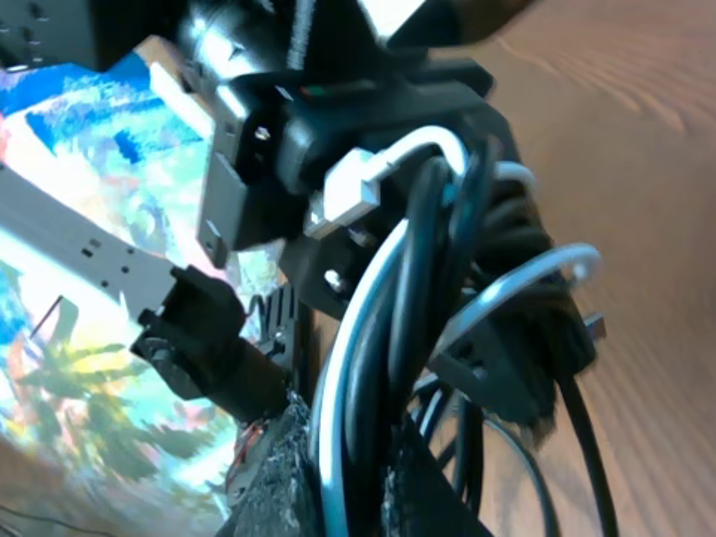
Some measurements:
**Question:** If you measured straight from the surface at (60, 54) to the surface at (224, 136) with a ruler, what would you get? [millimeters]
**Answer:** 105 mm

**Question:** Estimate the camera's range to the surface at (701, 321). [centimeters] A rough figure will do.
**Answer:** 28 cm

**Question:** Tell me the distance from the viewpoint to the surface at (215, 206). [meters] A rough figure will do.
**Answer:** 0.13 m

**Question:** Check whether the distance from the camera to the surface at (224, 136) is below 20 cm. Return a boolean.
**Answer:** true

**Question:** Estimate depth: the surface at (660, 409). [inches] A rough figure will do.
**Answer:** 10 in

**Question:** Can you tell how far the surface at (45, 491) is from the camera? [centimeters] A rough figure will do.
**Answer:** 140 cm

